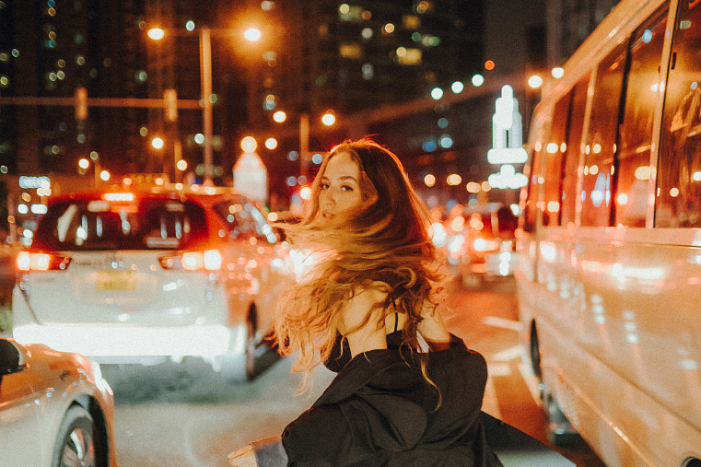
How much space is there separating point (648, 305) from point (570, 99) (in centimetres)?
299

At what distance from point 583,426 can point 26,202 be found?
2791 inches

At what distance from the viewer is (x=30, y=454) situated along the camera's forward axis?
325cm

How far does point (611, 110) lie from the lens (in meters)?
4.24

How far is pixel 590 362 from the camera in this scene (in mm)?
4078

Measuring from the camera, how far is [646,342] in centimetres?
303

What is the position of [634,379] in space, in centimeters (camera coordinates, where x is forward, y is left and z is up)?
(323, -131, -68)

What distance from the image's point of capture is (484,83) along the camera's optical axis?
71.2 ft

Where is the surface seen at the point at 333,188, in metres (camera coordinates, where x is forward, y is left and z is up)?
(2.17, 0.05, 0.13)

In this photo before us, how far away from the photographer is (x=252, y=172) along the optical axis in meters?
19.7

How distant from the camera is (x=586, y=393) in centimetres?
418

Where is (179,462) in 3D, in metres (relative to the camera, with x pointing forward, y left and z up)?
(5.18, 1.22, -1.63)

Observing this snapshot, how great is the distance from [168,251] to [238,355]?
4.54ft

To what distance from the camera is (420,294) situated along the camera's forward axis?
6.62 feet

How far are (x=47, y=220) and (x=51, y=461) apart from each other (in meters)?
3.79

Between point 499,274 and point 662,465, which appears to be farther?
point 499,274

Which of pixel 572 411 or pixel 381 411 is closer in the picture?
pixel 381 411

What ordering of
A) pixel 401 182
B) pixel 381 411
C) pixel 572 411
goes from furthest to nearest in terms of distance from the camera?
pixel 572 411
pixel 401 182
pixel 381 411

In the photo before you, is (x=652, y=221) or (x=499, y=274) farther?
(x=499, y=274)

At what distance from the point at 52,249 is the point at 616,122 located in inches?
201

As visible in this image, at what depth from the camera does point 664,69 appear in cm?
325

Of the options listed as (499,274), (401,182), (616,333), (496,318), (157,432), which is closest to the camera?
(401,182)

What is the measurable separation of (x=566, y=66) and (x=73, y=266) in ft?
15.3
